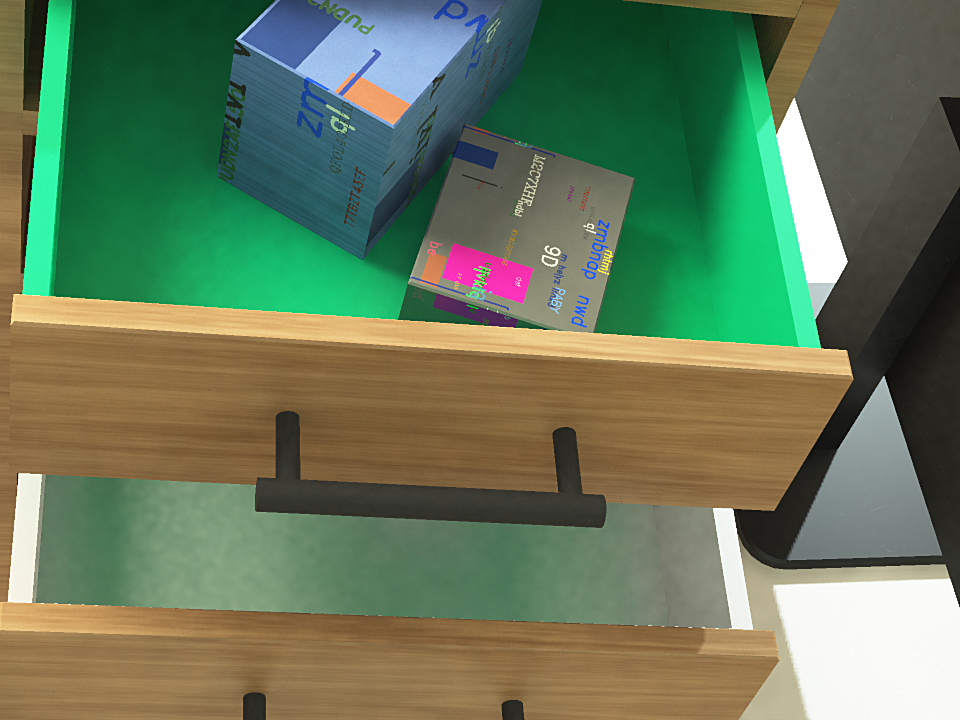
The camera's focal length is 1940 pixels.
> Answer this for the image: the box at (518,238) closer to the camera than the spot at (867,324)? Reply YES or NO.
YES.
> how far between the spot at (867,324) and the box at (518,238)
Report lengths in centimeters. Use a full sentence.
distance from the spot at (867,324) to the box at (518,238) is roughly 48.7 centimetres
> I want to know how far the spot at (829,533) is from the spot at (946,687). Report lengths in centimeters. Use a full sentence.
A straight line from the spot at (829,533) to the spot at (946,687) would be 11.7 centimetres long.
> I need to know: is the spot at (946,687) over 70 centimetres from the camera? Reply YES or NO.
YES.
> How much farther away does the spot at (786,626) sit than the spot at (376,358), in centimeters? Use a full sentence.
The difference in camera distance, the spot at (786,626) minus the spot at (376,358), is 56.7 centimetres.
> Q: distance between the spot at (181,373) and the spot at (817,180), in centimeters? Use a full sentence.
The direct distance between the spot at (181,373) and the spot at (817,180) works out to 87.8 centimetres.
